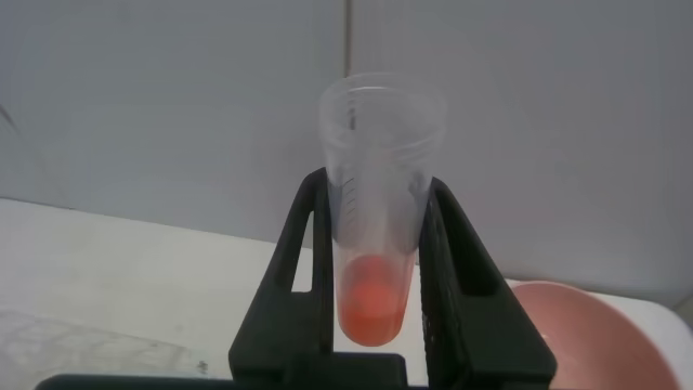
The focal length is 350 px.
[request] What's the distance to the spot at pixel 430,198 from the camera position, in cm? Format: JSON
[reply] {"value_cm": 10.7}
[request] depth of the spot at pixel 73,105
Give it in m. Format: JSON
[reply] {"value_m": 0.371}
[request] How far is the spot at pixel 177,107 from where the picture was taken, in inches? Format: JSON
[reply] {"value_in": 13.7}
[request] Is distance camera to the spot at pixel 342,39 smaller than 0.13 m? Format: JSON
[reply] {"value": false}
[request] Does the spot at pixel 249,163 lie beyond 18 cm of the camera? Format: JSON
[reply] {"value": true}
